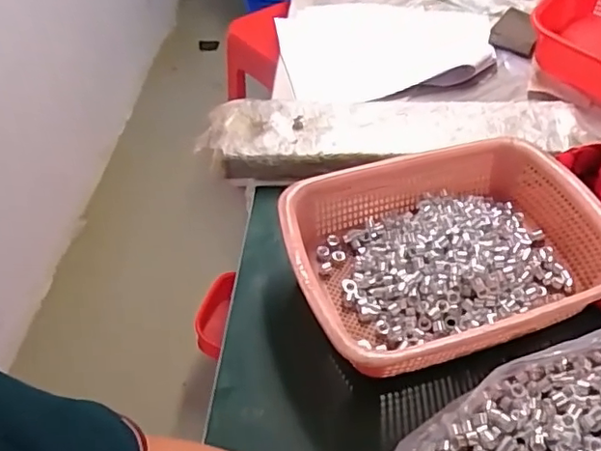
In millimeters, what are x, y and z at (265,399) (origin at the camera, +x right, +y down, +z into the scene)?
(-30, 151, 499)

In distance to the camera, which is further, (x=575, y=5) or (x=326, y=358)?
(x=575, y=5)

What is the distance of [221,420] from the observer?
0.476 meters

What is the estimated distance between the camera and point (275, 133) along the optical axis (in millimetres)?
668

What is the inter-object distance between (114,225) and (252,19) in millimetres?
775

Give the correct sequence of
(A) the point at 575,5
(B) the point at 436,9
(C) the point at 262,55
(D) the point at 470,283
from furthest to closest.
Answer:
(C) the point at 262,55 > (B) the point at 436,9 > (A) the point at 575,5 > (D) the point at 470,283

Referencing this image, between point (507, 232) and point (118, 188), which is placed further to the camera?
point (118, 188)

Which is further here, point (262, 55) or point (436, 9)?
point (262, 55)

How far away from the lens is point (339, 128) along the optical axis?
679 mm

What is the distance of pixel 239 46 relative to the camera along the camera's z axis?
140.3 centimetres

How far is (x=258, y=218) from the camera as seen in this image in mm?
650

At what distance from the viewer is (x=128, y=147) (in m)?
1.860

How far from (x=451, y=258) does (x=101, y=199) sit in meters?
1.516

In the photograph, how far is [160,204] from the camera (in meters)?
1.802

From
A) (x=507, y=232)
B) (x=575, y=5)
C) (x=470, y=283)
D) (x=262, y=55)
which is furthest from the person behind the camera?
(x=262, y=55)

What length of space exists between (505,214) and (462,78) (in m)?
0.281

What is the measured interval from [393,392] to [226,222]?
53.27 inches

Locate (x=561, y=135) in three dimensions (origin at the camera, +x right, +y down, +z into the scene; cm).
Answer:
(31.2, -10.7, 66.2)

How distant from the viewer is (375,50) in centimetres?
104.4

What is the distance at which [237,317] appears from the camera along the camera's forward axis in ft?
1.790

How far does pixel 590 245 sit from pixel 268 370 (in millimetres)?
331

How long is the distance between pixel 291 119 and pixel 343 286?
0.779 feet

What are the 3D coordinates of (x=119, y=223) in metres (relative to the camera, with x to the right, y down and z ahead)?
(-0.546, -0.005, 1.800)
